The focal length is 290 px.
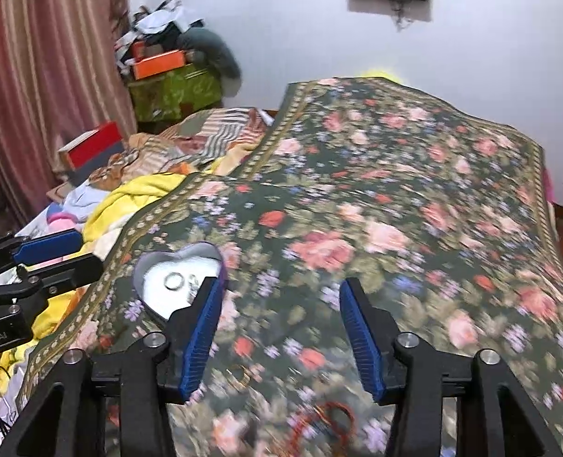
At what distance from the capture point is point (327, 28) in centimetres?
120.5

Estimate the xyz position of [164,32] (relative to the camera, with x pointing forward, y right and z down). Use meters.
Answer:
(1.196, -0.631, -1.052)

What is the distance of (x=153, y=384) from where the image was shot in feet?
0.202

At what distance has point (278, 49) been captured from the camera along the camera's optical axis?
1.401m

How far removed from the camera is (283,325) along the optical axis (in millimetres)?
259

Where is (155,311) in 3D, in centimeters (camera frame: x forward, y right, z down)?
(24.8, -11.9, 8.0)

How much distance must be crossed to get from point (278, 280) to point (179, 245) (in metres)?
0.136

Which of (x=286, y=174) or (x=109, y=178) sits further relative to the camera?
(x=109, y=178)

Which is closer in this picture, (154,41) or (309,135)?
(309,135)

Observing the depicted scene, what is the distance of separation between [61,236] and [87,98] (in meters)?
1.733

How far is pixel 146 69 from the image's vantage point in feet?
4.060

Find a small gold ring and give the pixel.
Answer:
(240, 374)

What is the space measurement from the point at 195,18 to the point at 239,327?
68.06 inches

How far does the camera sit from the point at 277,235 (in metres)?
0.321

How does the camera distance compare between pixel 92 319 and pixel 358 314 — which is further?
pixel 92 319

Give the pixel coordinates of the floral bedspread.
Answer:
(403, 209)

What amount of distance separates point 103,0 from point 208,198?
1.868 meters

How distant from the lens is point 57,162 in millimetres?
1300

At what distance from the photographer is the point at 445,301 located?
9.28 inches
